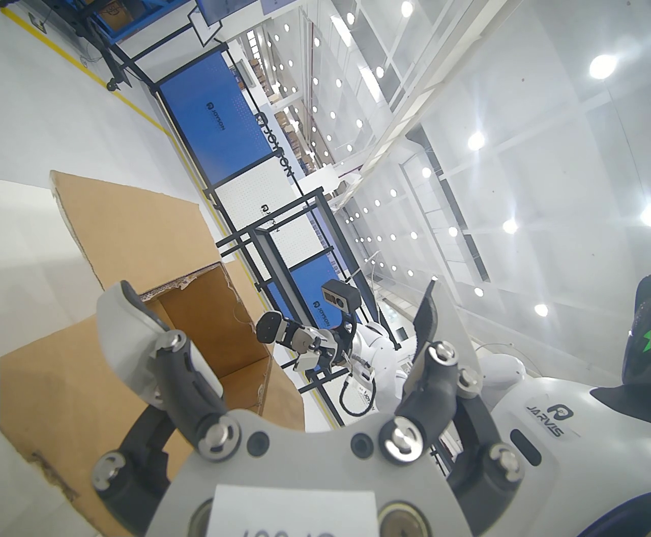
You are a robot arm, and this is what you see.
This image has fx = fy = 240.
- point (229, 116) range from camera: 299 centimeters
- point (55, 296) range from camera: 30 centimeters
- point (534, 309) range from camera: 464 centimeters
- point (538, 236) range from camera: 416 centimeters
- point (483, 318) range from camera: 559 centimeters
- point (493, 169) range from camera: 426 centimeters
